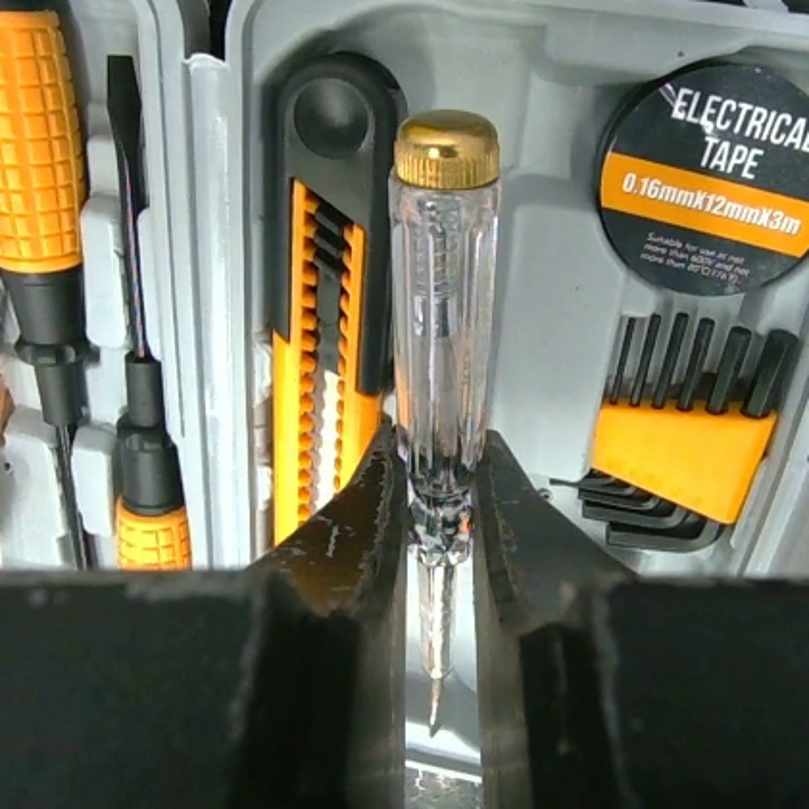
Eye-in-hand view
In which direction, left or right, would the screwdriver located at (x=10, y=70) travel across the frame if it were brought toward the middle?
Right.

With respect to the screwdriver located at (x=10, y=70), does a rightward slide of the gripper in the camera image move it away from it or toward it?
Away from it.

